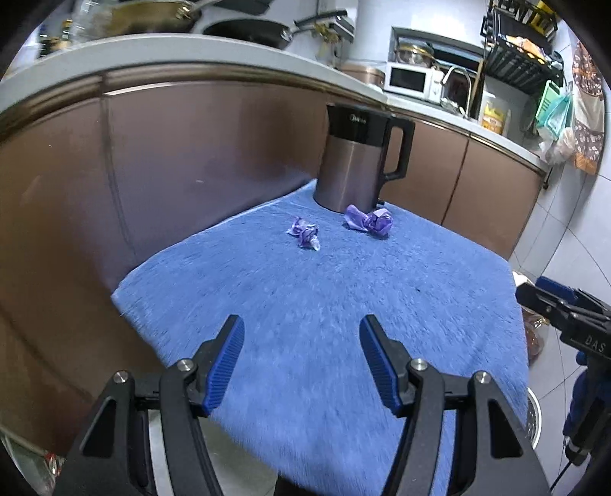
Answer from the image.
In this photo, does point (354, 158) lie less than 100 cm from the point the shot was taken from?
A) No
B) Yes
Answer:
B
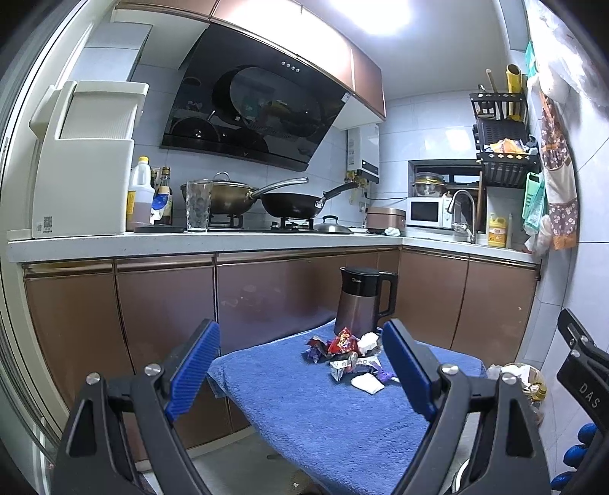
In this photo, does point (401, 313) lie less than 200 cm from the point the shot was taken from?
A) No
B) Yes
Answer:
B
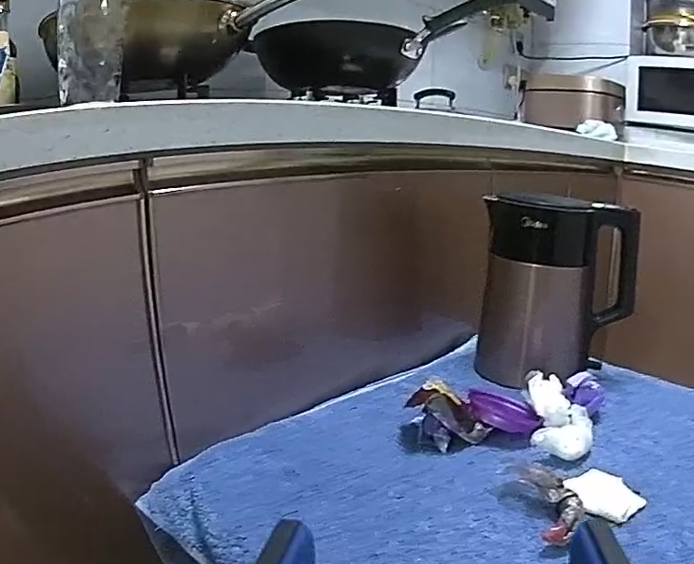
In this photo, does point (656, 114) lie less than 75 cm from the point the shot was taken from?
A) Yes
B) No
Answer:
B
